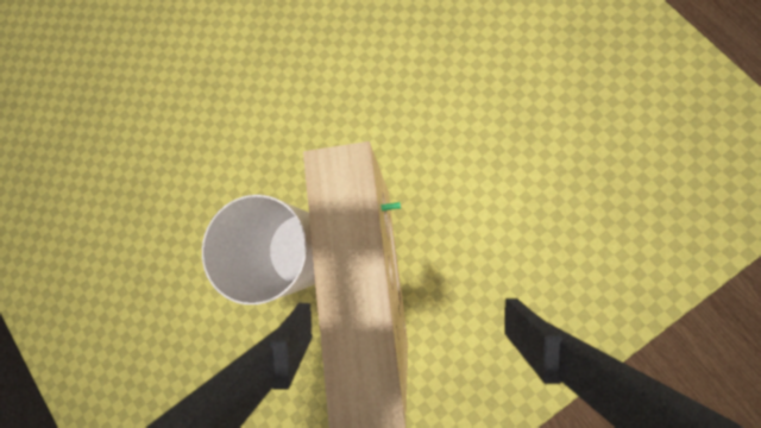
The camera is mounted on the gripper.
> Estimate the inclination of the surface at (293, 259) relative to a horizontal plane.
about 0 degrees
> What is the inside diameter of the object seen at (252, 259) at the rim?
about 7.7cm
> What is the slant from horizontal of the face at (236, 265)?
about 90 degrees
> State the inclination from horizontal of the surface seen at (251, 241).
about 89 degrees
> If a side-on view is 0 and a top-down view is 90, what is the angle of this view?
about 81 degrees
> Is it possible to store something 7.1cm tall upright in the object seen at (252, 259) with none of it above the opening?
yes
